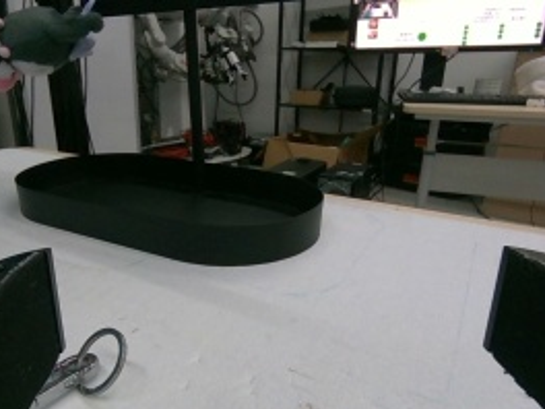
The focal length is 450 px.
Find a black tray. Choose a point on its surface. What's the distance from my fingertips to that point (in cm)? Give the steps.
Where the fingertips would meet: at (260, 273), depth ~ 11.2 cm
Black tray: at (211, 213), depth ~ 41.1 cm
Forward = object depth - fingertip depth = 41.1 - 11.2 = 29.9 cm
Right of the fingertips ~ -2.1 cm
Down from the fingertips ~ -3.7 cm
Total distance = sqrt(forward**2 + right**2 + down**2) = sqrt(29.9**2 + (-2.1)**2 + (-3.7)**2) = 30.2 cm
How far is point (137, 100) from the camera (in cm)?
269.4
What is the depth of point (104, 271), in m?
0.30
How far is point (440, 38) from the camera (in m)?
1.50
